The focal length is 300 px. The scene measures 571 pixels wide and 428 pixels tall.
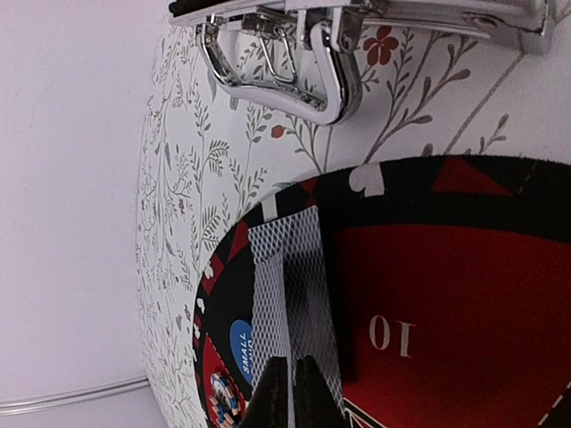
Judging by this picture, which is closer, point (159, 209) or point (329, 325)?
point (329, 325)

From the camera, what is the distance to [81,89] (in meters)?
0.292

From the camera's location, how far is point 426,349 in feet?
0.271

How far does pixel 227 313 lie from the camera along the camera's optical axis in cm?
19.3

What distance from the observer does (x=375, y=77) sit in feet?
0.299

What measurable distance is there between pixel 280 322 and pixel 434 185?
8.5 cm

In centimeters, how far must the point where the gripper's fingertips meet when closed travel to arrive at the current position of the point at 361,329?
2.9

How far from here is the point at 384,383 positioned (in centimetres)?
9.6

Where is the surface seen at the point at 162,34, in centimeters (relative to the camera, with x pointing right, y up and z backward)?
(-14.5, 20.8, -29.5)

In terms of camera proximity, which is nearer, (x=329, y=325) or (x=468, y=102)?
(x=468, y=102)

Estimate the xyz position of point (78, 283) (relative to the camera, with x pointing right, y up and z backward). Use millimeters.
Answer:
(-376, -130, -452)

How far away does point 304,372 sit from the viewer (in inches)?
3.07

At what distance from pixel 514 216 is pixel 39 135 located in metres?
0.446

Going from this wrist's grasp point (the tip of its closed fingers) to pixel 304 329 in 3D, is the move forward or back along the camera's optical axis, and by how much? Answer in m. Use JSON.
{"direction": "forward", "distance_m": 0.024}

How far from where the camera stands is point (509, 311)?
0.203ft

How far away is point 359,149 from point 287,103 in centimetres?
3.5

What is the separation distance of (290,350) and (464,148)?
0.333ft

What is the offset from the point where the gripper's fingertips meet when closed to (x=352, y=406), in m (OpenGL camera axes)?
(0.026, -0.029, -0.015)

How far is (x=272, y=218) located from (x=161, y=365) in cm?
46.9

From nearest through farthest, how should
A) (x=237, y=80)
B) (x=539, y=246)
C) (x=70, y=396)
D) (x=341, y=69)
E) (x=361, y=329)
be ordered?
(x=539, y=246) < (x=341, y=69) < (x=361, y=329) < (x=237, y=80) < (x=70, y=396)

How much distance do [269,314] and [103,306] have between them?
1.784 feet

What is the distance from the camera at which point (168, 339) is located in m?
0.372

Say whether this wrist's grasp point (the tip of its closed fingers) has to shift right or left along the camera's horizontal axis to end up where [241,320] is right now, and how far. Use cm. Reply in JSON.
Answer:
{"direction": "left", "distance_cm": 2.8}

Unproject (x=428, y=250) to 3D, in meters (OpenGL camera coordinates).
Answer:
(0.041, -0.011, -0.082)

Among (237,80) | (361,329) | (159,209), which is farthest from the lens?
(159,209)

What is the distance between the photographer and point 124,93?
329 mm

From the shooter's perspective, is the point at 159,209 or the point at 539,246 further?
the point at 159,209
